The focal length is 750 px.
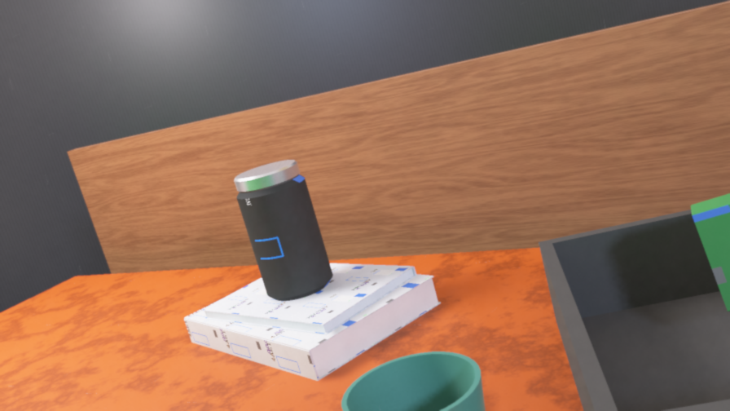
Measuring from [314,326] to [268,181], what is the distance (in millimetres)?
152

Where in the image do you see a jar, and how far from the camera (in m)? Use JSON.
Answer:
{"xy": [283, 230], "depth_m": 0.754}

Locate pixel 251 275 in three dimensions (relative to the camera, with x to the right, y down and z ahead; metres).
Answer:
(-0.162, 0.099, 1.066)

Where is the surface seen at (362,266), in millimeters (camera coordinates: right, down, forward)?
(-2, 67, 826)

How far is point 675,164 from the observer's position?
82.6 cm

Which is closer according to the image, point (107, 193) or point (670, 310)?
point (670, 310)

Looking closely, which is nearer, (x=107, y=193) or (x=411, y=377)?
(x=411, y=377)

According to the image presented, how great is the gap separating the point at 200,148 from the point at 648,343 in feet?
2.69

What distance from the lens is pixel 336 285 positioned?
0.79m

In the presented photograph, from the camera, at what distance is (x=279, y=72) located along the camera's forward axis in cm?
277.3

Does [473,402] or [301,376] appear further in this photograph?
[301,376]

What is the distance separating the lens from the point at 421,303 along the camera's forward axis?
75.9cm

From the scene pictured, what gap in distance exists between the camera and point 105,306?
3.655ft

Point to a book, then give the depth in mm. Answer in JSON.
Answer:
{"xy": [315, 307], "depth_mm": 736}

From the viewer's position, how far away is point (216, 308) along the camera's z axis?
819mm

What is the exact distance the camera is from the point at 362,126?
1.03 meters

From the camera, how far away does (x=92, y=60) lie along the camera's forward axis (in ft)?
8.86

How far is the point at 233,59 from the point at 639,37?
212.4 cm

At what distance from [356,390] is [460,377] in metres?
0.06
